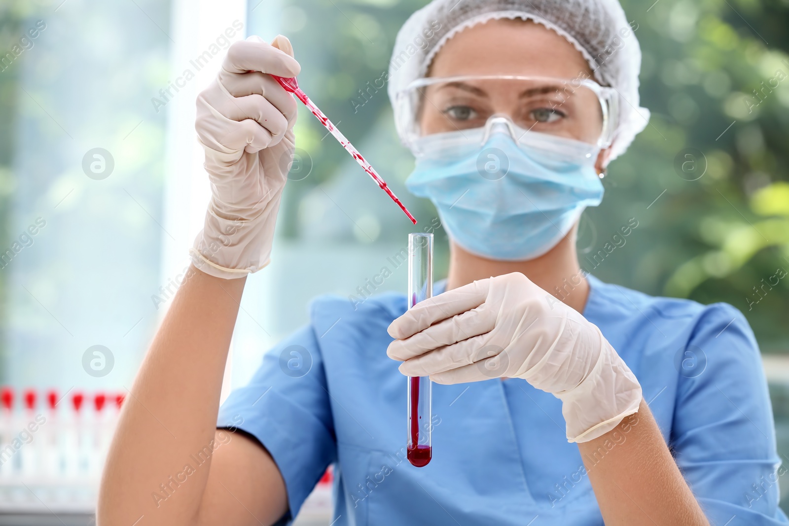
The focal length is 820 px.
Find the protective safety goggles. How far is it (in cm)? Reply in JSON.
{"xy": [508, 103], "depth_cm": 65.5}
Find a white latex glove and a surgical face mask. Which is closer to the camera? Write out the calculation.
White latex glove: pixel (519, 350), depth: about 50.3 cm
Surgical face mask: pixel (505, 186), depth: about 63.7 cm
Comparison: 50.3 < 63.7
Closer: white latex glove
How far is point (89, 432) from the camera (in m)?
0.84
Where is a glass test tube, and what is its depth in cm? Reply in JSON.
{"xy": [420, 382], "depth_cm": 52.3}
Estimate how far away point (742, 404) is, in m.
0.57
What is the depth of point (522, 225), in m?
0.65
